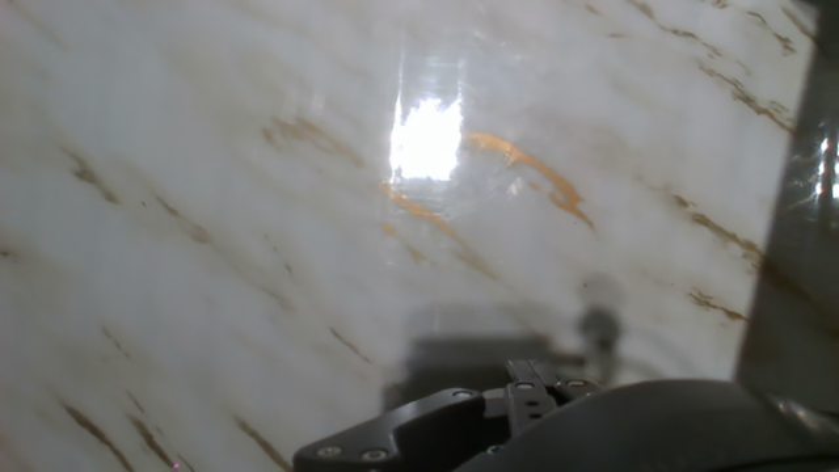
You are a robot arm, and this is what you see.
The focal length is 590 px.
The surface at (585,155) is 0.0 inches above the table.
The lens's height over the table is 16.7 inches.
